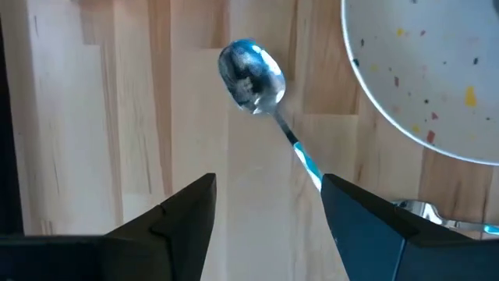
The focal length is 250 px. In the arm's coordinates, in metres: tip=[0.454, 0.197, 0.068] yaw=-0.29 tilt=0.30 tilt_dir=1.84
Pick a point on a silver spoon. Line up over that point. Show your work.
Silver spoon: at (251, 74)
Where the gripper would land: (282, 160)
Gap right in the picture ~ -0.019 m
Gap up in the picture ~ 0.058 m
Picture right, in the arm's axes = (cos(yaw), sin(yaw)) = (cos(-0.29), sin(-0.29)) = (0.958, -0.286)
Picture up, in the arm's axes = (-sin(yaw), cos(yaw)) = (0.286, 0.958)
Move = gap right * picture right + gap up * picture up = -0.019 * (0.958, -0.286) + 0.058 * (0.286, 0.958) = (-0.002, 0.061) m
Target = tip + move = (0.454, 0.197) + (-0.002, 0.061) = (0.452, 0.258) m
Length of the move = sqrt((-0.002)**2 + 0.061**2) = 0.061 m
Already lined up (within 0.02 m)? 0.061 >= 0.02, so no
